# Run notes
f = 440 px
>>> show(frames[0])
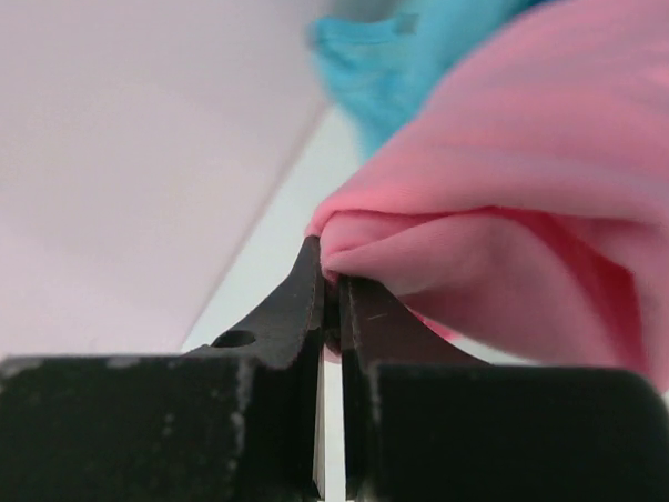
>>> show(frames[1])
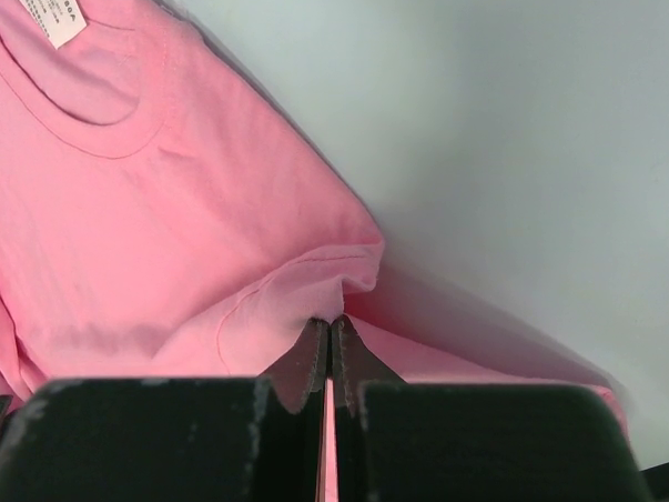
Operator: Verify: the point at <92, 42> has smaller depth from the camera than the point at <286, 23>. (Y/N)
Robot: N
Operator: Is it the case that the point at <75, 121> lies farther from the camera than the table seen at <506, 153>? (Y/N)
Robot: Y
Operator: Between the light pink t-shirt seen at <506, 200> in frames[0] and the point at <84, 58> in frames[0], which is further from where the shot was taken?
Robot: the point at <84, 58> in frames[0]
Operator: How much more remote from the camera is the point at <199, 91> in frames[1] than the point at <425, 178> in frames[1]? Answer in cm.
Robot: about 2.5cm
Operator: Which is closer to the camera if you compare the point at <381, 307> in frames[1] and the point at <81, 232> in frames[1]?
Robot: the point at <381, 307> in frames[1]
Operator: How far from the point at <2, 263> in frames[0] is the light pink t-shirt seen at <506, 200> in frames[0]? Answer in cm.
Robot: about 45.0cm
